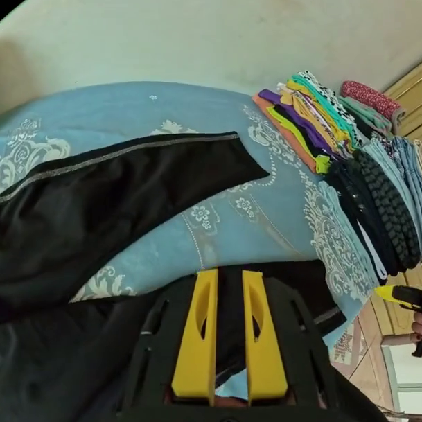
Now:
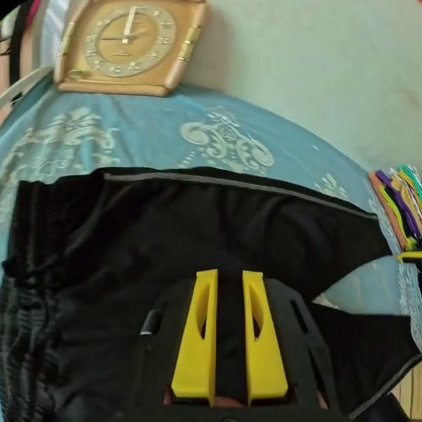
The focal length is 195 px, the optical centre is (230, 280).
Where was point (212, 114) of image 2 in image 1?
[12, 139]
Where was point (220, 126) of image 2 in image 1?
[16, 150]
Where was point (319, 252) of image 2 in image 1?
[122, 244]
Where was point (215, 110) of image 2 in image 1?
[18, 130]
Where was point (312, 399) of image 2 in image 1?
on the gripper
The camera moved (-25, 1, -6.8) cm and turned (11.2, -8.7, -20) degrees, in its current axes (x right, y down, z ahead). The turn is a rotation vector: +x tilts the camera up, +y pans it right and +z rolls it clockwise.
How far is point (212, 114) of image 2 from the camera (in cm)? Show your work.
Match in image 1: (12, 139)
Lens distortion: too large to triangulate
Depth by eye ≈ 35.3 cm
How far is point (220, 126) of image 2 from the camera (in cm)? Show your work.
Match in image 1: (16, 150)
Lens distortion: too large to triangulate
Depth by eye ≈ 34.7 cm
